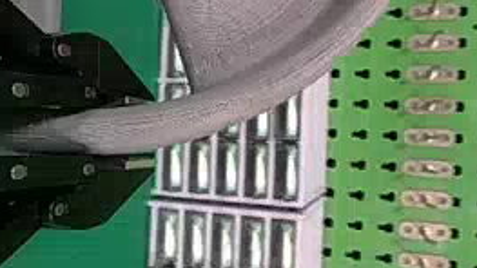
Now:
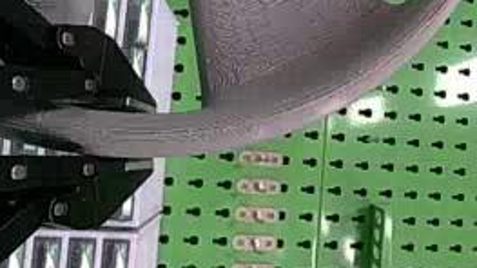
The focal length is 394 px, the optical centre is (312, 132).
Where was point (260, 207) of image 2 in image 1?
[430, 191]
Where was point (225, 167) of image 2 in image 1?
[389, 147]
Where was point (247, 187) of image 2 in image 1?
[414, 169]
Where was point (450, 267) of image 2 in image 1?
out of view
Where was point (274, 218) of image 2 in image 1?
[447, 204]
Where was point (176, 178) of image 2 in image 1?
[338, 159]
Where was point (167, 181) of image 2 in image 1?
[330, 163]
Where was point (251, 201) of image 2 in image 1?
[419, 185]
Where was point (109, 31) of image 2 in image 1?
hidden
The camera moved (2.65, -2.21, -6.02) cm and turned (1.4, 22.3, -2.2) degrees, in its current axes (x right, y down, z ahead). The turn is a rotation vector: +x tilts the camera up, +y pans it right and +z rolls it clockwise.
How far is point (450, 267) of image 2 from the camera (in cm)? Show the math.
Same point in image 1: out of view, so can't triangulate
Estimated depth ≈ 73.4 cm
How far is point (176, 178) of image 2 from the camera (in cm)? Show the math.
Same point in image 1: (338, 159)
Lens distortion: small
Corrected for the turn = (338, 159) rotated by (-1.4, -22.3, 2.2) degrees = (179, 168)
Parallax in y = 168 - 178 = -10 px
Pixels from centre = 168 - 132 = 36 px
Depth = (focal length * move down - pixels from centre * move ahead) / parallax = (394 * (-2.21) - 36 * (-6.02)) / (-10) = (-870.74 - (-216.72)) / (-10) = -654.02 / (-10) = 65.4 cm
